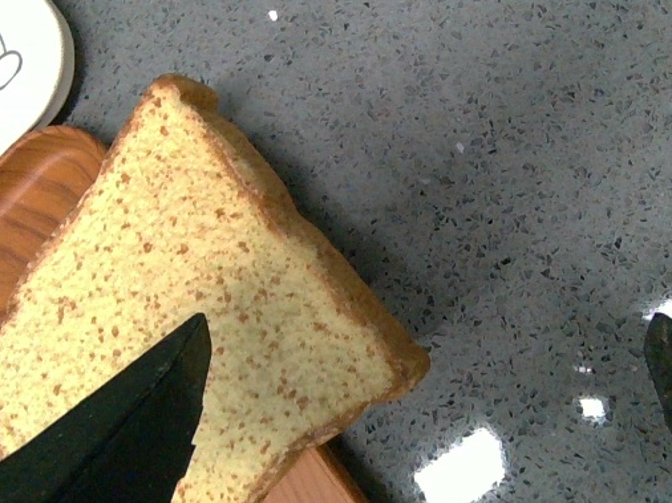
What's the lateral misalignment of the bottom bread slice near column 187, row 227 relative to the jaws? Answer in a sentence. The horizontal offset in the image from the tool tip to the bottom bread slice near column 187, row 227 is 6.2 centimeters to the left.
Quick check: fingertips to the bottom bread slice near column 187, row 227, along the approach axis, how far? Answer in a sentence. Along the tool axis, the bottom bread slice near column 187, row 227 sits beyond the tool tip by 5.4 centimeters.
